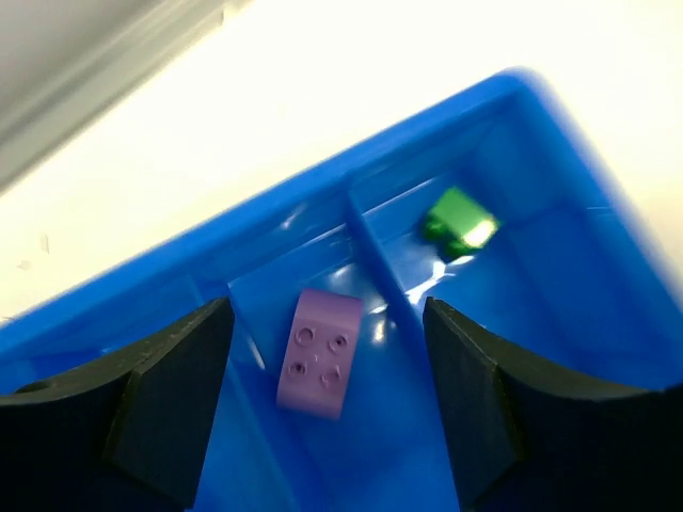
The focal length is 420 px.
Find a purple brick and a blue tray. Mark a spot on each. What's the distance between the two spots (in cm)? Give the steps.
Purple brick: at (323, 335), depth: about 20.4 cm
Blue tray: at (562, 283), depth: about 20.9 cm
Gap across the image: about 12.2 cm
Depth gap = 20.9 - 20.4 = 0.5 cm
Straight-line distance = sqrt(gap across the image^2 + depth gap^2) = sqrt(12.2^2 + 0.5^2) = 12.2 cm
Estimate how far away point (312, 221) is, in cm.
21.2
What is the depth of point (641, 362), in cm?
17.9
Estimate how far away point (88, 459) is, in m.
0.068
